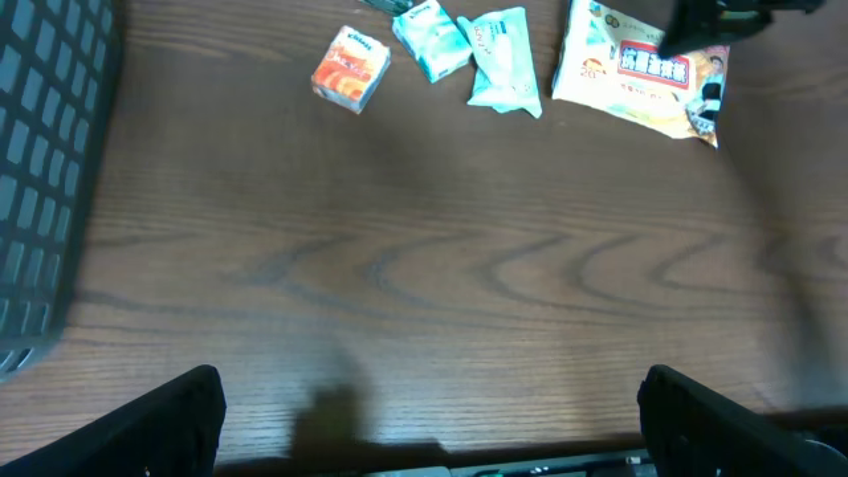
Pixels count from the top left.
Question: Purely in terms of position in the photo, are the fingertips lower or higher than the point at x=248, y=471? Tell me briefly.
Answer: The fingertips are higher in the photo.

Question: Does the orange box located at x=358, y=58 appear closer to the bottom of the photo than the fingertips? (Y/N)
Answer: N.

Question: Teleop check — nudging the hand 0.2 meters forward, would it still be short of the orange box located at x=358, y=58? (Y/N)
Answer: Y.

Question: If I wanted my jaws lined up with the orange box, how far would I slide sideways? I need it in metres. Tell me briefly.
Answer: Should be 0.07 meters left.

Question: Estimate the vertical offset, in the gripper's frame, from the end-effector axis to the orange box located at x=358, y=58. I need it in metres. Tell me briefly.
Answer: The gripper should go 0.05 meters up.

